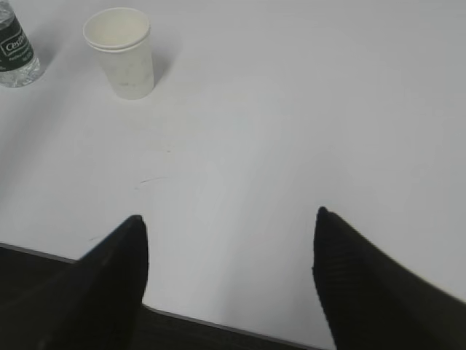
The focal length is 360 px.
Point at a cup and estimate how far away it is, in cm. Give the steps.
Pixel: (122, 53)
Edges: (100, 66), (149, 38)
Span in the image = √((149 - 100)² + (66 - 38)²) = 56 px
True span ≈ 6.6 cm
Depth = focal length · true span / span in the image = 360 · 6.6 / 56 = 42.4 cm
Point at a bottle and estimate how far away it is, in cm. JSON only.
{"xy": [14, 55], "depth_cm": 44.5}
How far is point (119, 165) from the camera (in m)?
0.406
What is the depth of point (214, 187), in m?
0.391
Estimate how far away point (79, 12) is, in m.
0.576
